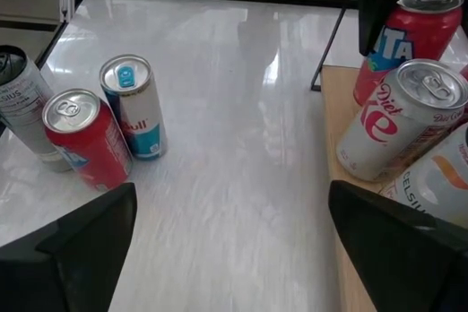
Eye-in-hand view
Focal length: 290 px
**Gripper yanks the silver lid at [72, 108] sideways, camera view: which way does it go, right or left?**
right

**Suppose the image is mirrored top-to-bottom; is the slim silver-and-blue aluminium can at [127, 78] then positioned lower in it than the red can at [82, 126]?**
yes

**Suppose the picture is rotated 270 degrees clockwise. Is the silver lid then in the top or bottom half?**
bottom

